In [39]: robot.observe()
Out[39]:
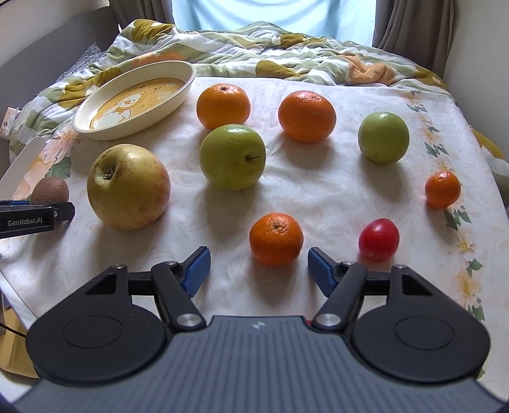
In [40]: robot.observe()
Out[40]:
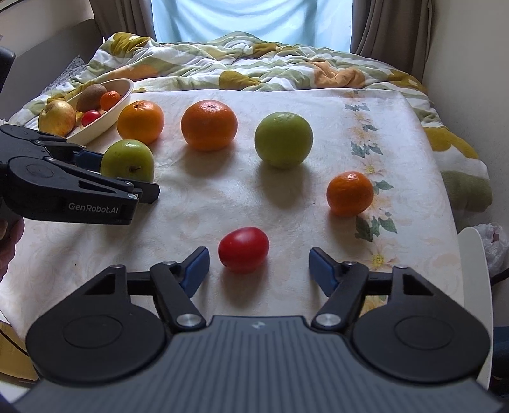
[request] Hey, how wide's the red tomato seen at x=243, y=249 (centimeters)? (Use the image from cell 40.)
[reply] 3 cm
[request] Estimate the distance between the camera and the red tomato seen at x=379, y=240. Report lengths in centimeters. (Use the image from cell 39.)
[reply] 14 cm
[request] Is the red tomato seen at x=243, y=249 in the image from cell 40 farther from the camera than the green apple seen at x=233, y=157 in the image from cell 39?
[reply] No
